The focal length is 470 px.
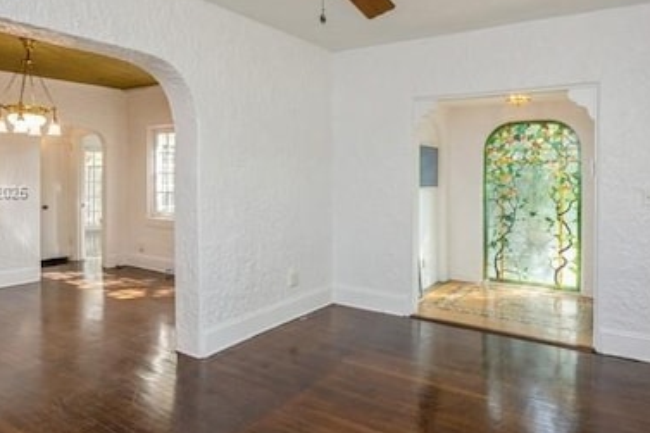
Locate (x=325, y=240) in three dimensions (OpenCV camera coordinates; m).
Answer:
(0.02, 0.24, 4.86)

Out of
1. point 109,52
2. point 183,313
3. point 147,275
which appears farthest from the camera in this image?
point 147,275

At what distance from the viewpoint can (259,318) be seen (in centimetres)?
404

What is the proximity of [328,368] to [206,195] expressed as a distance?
1.54 meters

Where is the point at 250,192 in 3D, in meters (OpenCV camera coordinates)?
(-0.61, -0.21, 3.95)

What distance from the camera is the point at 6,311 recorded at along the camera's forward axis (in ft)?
16.1

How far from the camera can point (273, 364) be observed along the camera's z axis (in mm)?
3422

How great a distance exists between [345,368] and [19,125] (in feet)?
13.4

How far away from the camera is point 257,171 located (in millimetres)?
4015

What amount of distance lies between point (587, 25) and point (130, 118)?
618cm

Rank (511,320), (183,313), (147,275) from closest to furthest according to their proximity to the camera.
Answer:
1. (183,313)
2. (511,320)
3. (147,275)

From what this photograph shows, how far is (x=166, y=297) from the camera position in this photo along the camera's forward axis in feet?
17.6

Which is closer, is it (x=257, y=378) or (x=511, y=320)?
(x=257, y=378)

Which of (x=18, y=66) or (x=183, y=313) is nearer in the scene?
(x=183, y=313)

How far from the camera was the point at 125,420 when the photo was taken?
271cm

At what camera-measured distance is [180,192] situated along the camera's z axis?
3595 millimetres

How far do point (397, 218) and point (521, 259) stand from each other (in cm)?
219

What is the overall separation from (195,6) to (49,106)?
12.7ft

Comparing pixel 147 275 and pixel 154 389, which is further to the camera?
pixel 147 275

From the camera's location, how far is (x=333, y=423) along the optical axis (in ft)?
8.60

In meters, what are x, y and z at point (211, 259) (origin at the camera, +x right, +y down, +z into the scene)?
(-0.84, 0.32, 3.61)

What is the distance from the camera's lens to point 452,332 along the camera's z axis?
13.3 ft

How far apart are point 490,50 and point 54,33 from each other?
3177 millimetres
